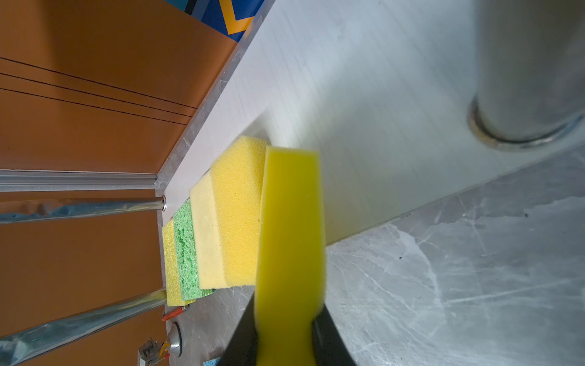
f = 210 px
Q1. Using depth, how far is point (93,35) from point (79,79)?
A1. 4.1 in

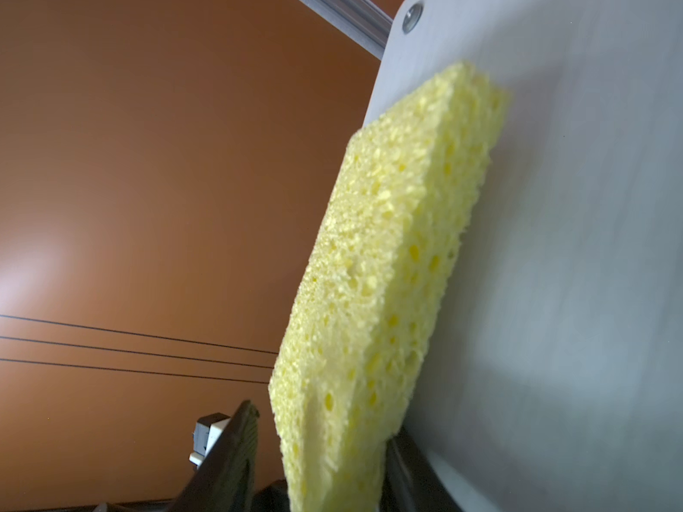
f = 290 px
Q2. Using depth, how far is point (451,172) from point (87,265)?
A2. 22.5 in

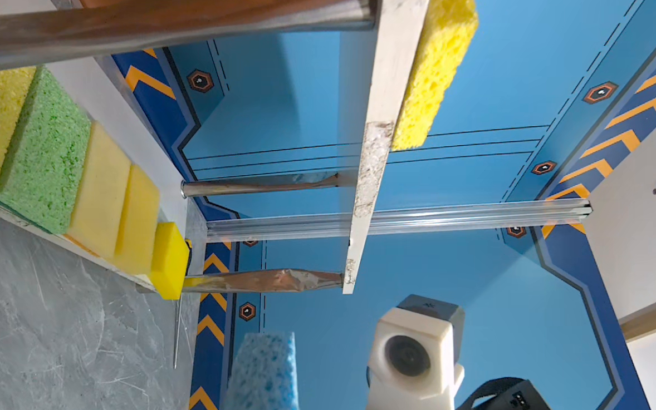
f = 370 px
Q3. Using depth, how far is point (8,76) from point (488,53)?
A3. 25.2 in

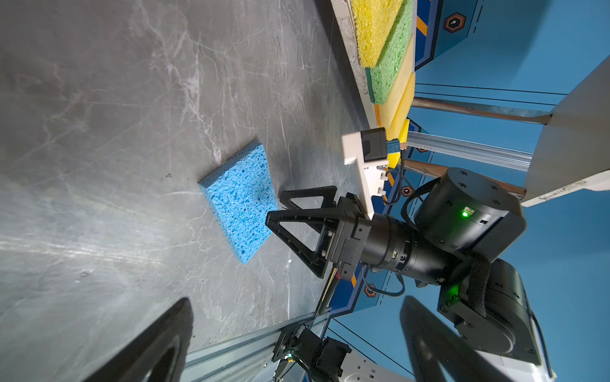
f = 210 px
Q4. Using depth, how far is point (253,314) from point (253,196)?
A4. 8.4 in

